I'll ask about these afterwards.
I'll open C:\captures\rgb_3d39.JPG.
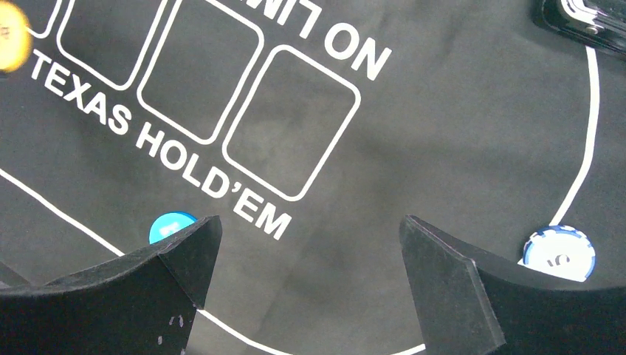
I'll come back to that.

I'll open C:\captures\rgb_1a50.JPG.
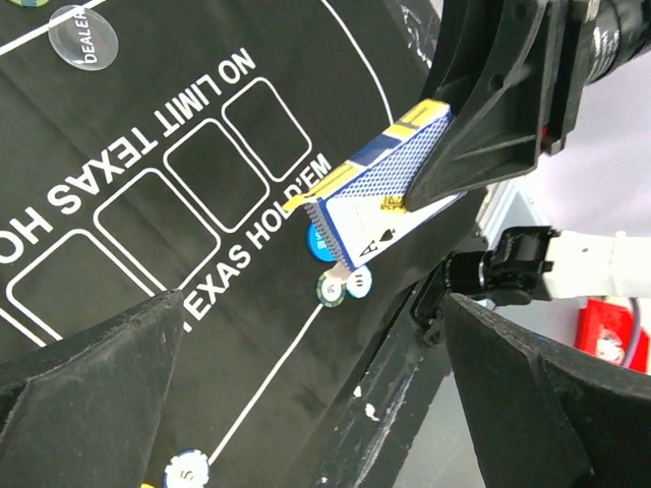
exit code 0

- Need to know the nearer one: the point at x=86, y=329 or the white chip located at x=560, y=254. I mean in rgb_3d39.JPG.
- The point at x=86, y=329.
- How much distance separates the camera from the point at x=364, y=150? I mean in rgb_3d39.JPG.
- 22.2 centimetres.
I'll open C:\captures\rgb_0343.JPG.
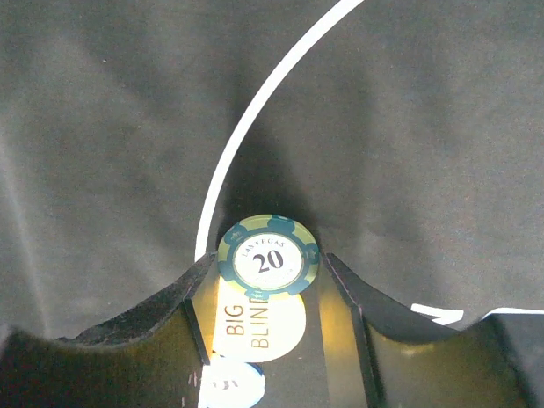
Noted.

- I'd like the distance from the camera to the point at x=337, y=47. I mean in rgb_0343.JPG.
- 12.5 centimetres.
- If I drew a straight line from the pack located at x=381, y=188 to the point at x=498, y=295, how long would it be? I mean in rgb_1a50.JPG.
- 35.1 centimetres.
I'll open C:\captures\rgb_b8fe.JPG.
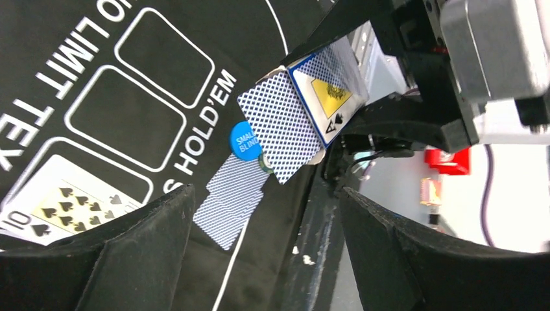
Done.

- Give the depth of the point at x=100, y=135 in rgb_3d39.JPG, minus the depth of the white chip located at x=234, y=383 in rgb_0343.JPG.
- 6.6 centimetres.
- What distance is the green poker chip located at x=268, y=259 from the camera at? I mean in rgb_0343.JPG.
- 14.3 centimetres.
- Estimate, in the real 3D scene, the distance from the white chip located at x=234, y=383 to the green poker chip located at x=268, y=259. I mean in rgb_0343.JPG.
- 8.7 centimetres.
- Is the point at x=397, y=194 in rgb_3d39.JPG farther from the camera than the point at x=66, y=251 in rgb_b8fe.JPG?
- Yes.
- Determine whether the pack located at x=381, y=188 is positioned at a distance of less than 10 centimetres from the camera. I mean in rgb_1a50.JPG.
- No.
